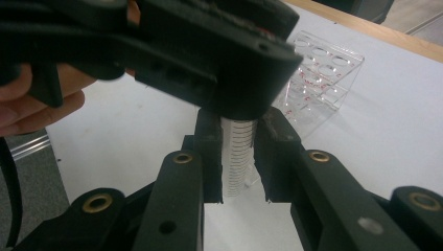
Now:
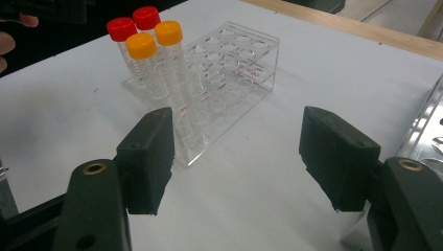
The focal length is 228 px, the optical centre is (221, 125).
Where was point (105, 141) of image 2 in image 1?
[158, 144]
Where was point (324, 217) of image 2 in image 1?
out of view
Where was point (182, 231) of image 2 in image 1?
out of view
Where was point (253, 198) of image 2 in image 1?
hidden
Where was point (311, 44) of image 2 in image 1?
[378, 62]
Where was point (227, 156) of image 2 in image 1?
hidden
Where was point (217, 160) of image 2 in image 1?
hidden
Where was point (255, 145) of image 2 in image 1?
hidden
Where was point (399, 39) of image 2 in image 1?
out of view
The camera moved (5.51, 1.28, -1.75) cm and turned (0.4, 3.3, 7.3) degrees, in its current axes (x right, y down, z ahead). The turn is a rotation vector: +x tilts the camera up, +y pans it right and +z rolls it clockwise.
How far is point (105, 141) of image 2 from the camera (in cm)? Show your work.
Match in image 1: (158, 144)
Lens distortion: small
With the camera's turn undone = (158, 144) rotated by (-0.4, -3.3, -7.3) degrees = (147, 155)
Parallax in x = 147 − 105 = 42 px
Pixels from centre = 147 − 221 = -74 px
Depth = (focal length × move right − pixels from centre × move ahead) ÷ parallax = (228 × 5.51 − (-74) × (-1.75)) ÷ 42 = (1256.28 − 129.5) ÷ 42 = 1126.78 ÷ 42 = 26.8 cm
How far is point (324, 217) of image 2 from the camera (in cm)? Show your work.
Match in image 1: out of view, so can't triangulate
Depth by eye ≈ 19.1 cm
